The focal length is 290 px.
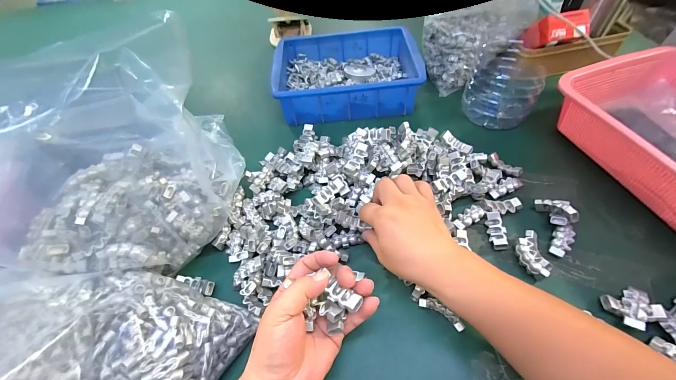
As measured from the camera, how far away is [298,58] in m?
0.556

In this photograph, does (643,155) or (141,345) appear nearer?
(141,345)

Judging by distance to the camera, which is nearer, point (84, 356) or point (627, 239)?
point (84, 356)

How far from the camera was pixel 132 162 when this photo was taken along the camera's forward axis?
1.262ft

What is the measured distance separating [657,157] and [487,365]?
0.944 ft

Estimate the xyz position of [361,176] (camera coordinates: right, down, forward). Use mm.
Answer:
(31, -18, 382)

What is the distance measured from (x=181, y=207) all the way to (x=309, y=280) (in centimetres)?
19.9

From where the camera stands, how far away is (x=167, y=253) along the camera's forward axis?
32.2 centimetres

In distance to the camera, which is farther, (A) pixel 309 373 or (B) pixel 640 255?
(B) pixel 640 255

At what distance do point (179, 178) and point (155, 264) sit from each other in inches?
4.73

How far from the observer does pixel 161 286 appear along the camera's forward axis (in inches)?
11.41

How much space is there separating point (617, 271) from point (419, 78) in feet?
1.129

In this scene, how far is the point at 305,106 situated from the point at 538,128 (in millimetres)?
369

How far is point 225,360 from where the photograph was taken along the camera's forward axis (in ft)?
0.917

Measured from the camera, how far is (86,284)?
0.947 ft

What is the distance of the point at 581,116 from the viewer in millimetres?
386

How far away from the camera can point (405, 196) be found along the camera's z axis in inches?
11.71

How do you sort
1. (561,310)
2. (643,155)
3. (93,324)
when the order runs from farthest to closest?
(643,155) → (93,324) → (561,310)

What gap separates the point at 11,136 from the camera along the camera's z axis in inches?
12.86

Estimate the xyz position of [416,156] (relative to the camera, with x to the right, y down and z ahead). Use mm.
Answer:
(109, -47, 403)

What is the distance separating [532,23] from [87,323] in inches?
27.76

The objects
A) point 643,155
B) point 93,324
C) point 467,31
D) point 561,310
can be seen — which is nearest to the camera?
point 561,310

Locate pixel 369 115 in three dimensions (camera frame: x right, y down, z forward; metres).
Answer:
(0.053, -0.127, 0.495)
